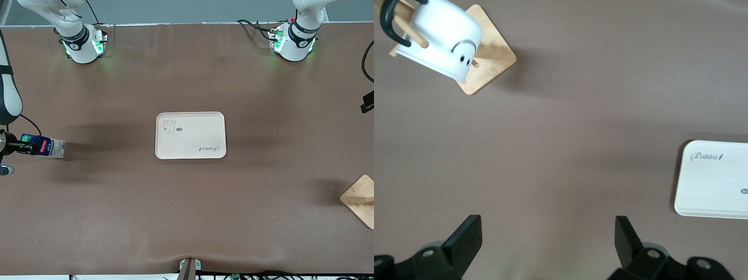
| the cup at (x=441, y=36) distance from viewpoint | 293mm |
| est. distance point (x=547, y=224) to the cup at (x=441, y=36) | 536mm |
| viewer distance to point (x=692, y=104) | 593mm |
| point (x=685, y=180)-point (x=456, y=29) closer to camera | point (x=456, y=29) |
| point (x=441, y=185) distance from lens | 636mm |
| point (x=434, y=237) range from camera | 666mm |
